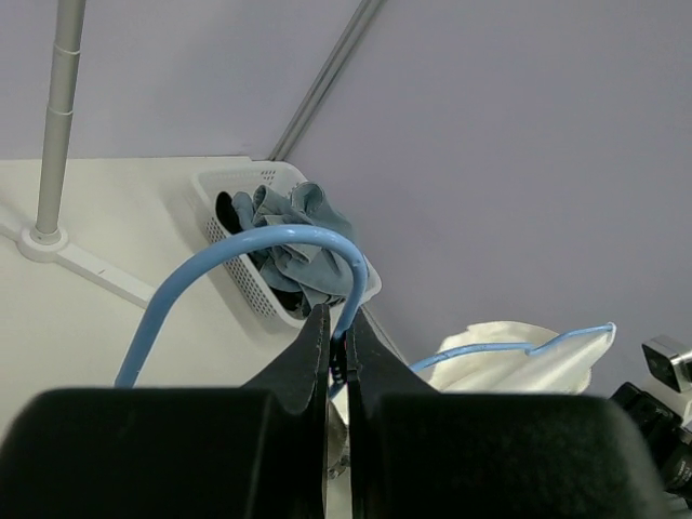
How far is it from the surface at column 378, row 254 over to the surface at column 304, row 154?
31.8 centimetres
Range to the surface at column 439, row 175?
83.3 centimetres
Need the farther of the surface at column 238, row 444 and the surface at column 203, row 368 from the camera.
the surface at column 203, row 368
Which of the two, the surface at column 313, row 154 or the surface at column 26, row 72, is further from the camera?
the surface at column 313, row 154
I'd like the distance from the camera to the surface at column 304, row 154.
104.2 centimetres
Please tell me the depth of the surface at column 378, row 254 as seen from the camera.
96.1 centimetres
